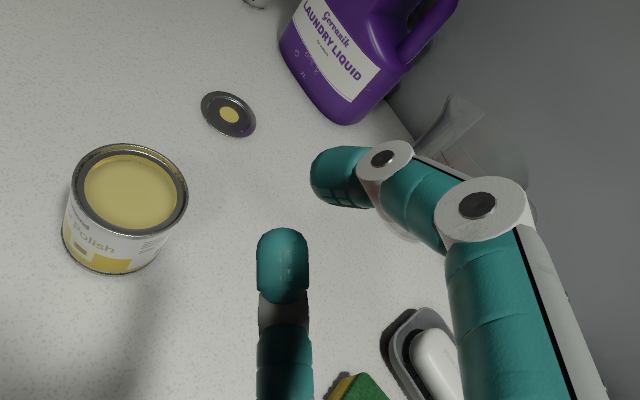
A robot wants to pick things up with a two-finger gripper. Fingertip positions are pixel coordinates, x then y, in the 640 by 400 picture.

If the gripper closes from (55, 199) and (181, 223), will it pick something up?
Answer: Yes

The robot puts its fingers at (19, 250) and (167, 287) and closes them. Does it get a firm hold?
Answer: No

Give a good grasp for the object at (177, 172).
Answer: [[55, 192], [181, 235]]

